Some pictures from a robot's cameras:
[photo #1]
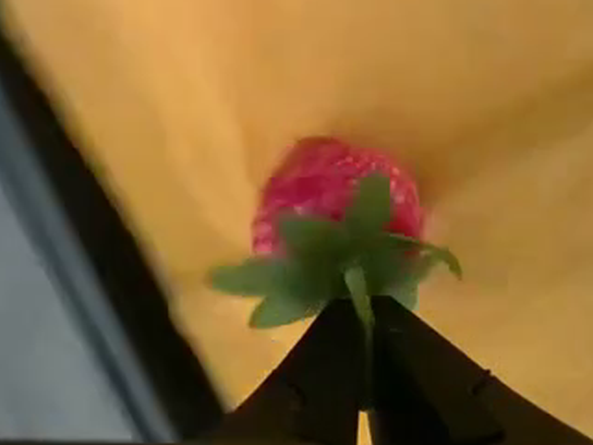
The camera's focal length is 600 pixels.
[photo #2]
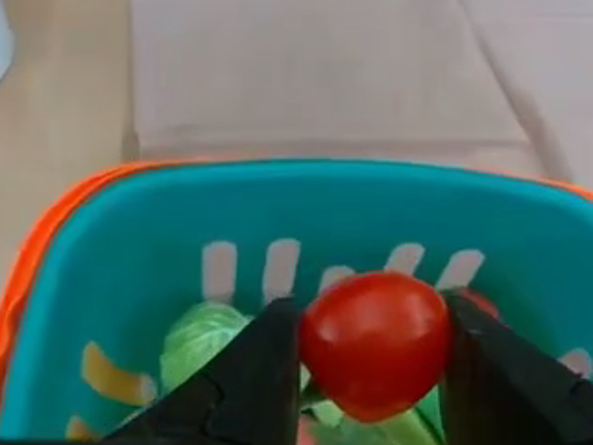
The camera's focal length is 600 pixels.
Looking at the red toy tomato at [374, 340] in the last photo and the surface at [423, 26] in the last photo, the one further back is the surface at [423, 26] in the last photo.
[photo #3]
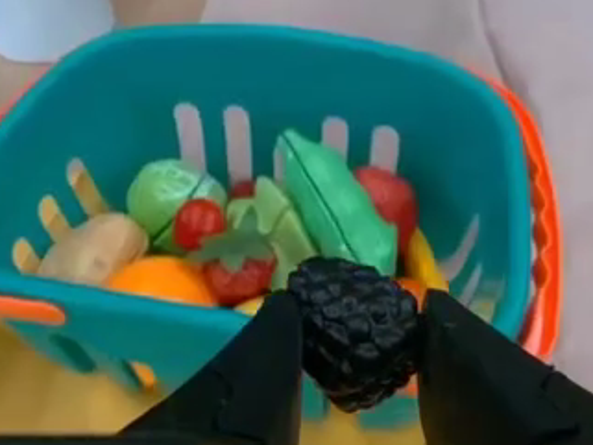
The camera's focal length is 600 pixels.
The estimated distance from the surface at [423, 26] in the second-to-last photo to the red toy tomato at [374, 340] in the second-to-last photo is 36 centimeters.
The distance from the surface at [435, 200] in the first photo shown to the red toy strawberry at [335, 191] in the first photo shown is 2 centimeters.
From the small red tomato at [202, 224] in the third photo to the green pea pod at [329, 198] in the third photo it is 6 centimeters.
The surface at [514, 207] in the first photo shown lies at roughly 11 centimeters from the camera.
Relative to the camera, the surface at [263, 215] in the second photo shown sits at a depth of 23 centimeters.
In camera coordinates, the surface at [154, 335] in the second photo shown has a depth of 26 centimeters.
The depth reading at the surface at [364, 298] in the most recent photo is 11 centimeters.
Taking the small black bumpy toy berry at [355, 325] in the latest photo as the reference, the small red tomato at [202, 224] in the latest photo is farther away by 18 centimeters.
